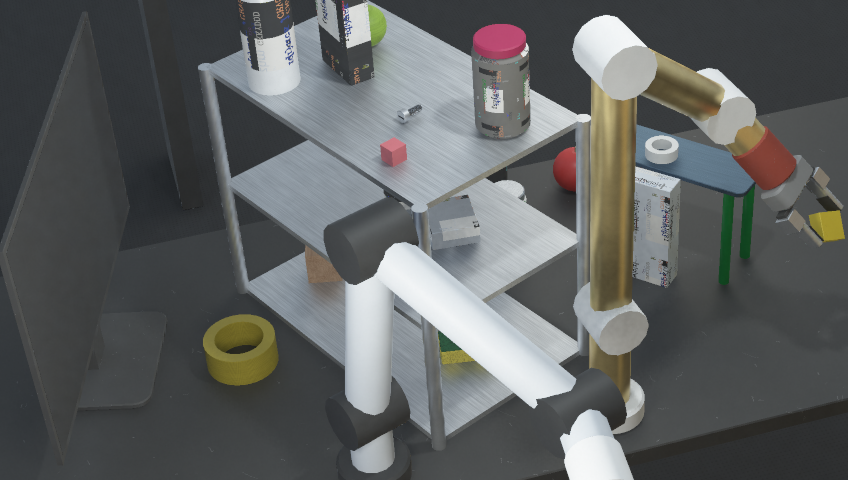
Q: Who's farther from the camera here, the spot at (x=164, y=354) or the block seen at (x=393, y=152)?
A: The spot at (x=164, y=354) is farther.
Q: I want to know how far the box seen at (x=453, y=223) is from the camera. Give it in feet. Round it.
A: I'd estimate 8 feet.
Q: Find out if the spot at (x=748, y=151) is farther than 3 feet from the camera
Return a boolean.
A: true
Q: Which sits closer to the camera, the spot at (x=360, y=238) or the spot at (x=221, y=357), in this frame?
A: It looks like the spot at (x=360, y=238) is nearer.
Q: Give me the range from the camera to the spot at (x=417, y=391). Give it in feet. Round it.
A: Maybe 8 feet.
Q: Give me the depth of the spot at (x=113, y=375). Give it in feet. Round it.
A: The depth is 8 feet.
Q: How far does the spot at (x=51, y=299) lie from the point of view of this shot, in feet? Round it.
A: 7 feet.
